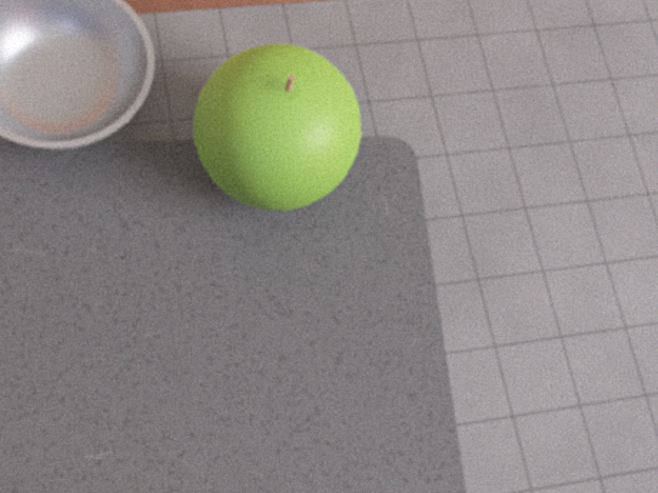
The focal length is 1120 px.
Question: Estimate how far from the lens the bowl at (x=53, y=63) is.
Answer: 494mm

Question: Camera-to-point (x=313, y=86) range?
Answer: 444mm

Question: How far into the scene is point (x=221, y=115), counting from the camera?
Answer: 442mm

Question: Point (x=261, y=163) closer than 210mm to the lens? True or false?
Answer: false

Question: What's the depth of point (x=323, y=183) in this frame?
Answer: 455mm

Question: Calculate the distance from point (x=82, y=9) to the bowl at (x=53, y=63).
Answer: 27mm

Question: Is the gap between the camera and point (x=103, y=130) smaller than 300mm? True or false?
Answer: false

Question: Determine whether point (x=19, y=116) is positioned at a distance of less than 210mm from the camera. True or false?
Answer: false

